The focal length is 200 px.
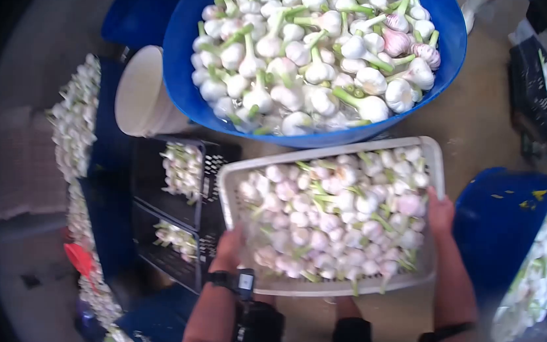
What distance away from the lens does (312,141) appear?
355mm

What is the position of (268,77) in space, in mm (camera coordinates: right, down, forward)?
(-10, -170, 343)

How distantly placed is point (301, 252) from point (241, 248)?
0.163m

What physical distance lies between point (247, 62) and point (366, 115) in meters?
0.250

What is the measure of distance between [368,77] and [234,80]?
264 millimetres

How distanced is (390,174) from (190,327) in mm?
540

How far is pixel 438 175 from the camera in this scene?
0.328m

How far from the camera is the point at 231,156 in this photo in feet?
2.621

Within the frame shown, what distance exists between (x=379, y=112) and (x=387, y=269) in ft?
1.230

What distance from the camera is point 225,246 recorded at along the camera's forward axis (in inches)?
17.10

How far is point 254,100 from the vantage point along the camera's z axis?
36.3 centimetres

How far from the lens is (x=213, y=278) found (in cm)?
35.4

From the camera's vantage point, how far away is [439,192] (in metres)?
0.325

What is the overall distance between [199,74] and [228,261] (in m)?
0.426

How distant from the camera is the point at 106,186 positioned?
75.6 cm

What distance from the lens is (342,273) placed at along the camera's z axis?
45.0cm

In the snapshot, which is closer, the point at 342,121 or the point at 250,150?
the point at 342,121

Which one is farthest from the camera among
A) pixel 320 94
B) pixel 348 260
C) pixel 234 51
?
pixel 348 260

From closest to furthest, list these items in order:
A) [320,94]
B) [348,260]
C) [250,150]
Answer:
1. [320,94]
2. [348,260]
3. [250,150]

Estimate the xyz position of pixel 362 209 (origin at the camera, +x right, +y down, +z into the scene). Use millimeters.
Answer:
(193, 83, 402)

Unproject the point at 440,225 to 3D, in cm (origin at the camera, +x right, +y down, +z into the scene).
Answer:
(33.6, 10.6, 29.2)

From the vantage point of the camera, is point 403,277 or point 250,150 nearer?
point 403,277
